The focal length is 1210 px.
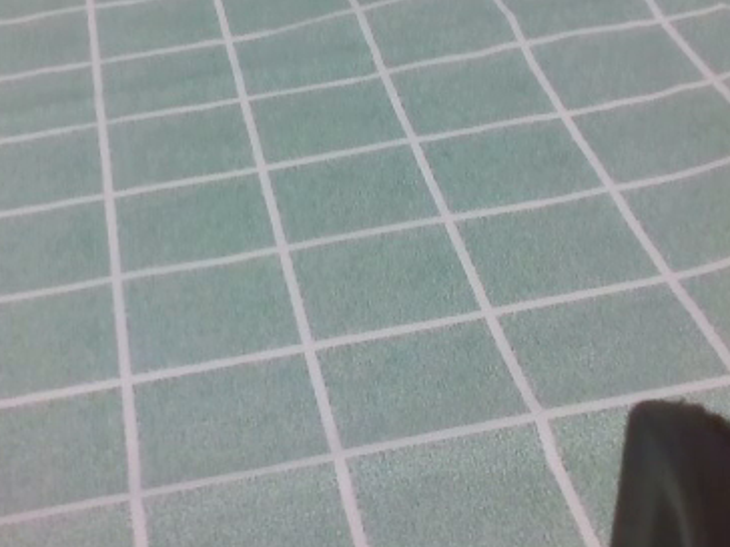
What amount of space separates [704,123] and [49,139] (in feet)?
0.663

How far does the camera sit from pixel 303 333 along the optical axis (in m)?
0.315

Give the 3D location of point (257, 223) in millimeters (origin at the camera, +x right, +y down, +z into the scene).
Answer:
(-31, -14, 348)

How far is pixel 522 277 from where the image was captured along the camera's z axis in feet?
1.073

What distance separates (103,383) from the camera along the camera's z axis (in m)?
0.304

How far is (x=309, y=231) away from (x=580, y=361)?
0.086m

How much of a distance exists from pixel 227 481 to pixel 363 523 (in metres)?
0.033

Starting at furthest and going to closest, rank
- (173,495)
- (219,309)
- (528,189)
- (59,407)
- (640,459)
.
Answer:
(528,189)
(219,309)
(59,407)
(173,495)
(640,459)

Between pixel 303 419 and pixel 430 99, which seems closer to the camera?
pixel 303 419

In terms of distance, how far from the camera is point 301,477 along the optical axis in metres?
0.280

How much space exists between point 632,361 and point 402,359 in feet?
0.181

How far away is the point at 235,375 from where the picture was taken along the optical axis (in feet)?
1.000

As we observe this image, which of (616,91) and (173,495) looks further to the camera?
(616,91)

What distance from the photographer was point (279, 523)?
271 millimetres

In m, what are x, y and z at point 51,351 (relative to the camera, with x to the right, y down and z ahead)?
(-0.082, 0.021, 0.313)

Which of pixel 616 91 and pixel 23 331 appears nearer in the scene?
pixel 23 331

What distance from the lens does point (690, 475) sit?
87 mm

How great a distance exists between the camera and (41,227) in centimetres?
35.2

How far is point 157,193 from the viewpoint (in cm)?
36.2

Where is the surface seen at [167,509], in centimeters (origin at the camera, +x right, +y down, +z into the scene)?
(-4.5, 5.4, 27.4)

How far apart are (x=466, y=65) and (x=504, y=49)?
0.015 metres

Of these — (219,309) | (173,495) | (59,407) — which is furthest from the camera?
(219,309)

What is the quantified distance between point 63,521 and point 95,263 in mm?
89
